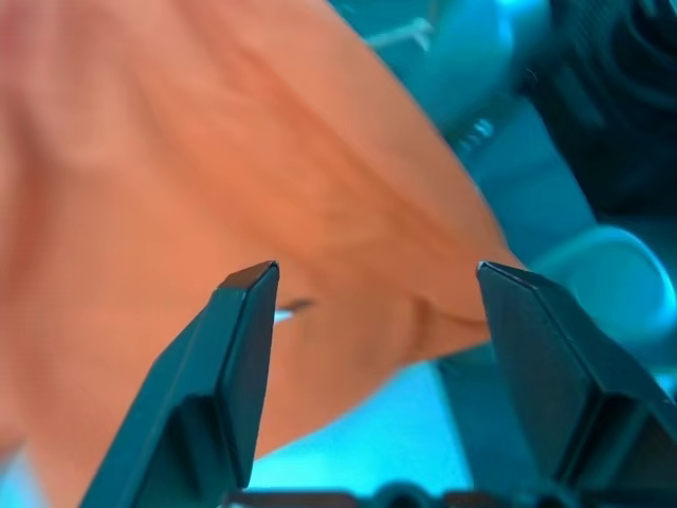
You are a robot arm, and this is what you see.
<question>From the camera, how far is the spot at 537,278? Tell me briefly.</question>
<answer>8.5 cm or so.</answer>
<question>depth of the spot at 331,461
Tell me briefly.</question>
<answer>Approximately 18.9 cm.</answer>
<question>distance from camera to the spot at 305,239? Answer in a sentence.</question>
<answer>That's 20.0 cm.</answer>
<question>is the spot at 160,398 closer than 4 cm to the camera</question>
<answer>No</answer>
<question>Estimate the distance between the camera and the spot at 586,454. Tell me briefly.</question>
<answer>Roughly 6.6 cm.</answer>
